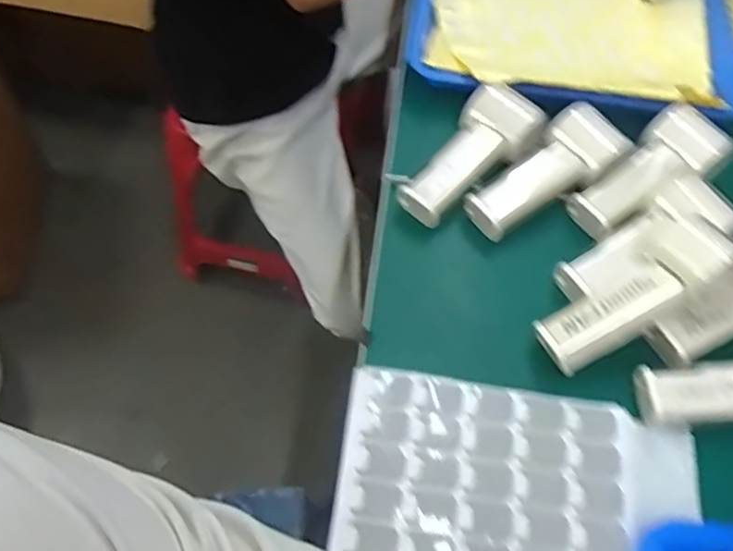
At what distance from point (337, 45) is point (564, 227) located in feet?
1.880

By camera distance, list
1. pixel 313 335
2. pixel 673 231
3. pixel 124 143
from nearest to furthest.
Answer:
pixel 673 231
pixel 313 335
pixel 124 143

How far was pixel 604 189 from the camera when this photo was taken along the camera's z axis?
534 mm

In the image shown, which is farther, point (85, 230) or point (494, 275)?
point (85, 230)

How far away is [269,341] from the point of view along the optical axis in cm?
134.8

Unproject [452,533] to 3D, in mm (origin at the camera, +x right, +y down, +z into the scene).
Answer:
(56, 169, 405)

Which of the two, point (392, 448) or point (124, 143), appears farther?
point (124, 143)

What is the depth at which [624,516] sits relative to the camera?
1.360ft

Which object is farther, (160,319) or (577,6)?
(160,319)

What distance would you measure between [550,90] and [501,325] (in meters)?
0.222

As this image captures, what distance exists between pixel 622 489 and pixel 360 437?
183 millimetres

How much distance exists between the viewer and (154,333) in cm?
137.6

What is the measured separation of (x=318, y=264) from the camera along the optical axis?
94.9 centimetres

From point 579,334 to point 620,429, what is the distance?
0.073 metres

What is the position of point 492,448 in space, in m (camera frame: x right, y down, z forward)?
(0.089, 0.122, 0.436)

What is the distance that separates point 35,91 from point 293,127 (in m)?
0.864

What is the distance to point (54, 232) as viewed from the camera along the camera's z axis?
165.2cm

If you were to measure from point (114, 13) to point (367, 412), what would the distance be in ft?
4.030

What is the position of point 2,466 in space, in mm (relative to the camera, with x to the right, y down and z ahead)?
(-97, 51, 161)

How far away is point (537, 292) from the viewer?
1.779ft

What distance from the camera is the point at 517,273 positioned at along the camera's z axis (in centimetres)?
54.5

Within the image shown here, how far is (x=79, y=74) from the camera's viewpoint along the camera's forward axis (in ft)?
4.606

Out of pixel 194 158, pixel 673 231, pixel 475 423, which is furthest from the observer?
pixel 194 158
